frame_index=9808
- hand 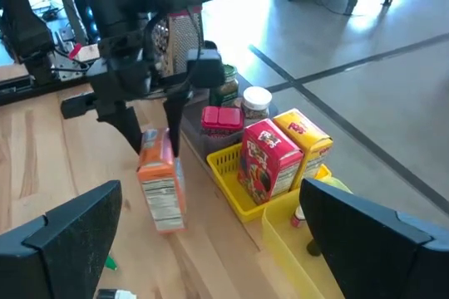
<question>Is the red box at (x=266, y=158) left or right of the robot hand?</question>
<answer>right</answer>
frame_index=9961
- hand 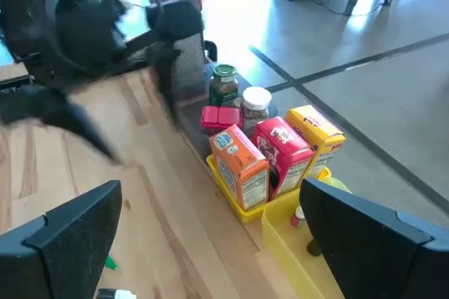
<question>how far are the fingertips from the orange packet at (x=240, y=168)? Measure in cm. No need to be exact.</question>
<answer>20</answer>
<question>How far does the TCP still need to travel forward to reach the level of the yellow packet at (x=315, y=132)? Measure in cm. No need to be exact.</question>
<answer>23</answer>
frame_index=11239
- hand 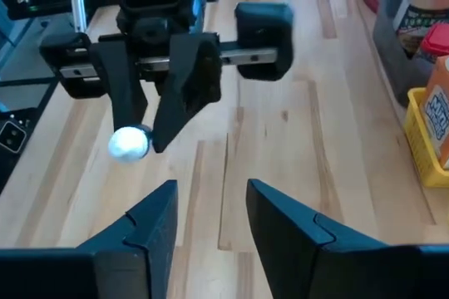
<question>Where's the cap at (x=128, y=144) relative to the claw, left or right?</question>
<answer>left</answer>
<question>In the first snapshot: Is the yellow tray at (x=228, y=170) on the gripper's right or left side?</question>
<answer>right</answer>
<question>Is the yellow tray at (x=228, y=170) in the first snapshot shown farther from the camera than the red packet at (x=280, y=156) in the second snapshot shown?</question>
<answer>yep</answer>
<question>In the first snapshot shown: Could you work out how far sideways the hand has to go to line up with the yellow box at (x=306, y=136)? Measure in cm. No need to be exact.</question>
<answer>right: 14</answer>
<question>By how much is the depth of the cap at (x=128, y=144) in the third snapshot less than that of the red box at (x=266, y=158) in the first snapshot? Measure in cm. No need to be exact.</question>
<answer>22</answer>
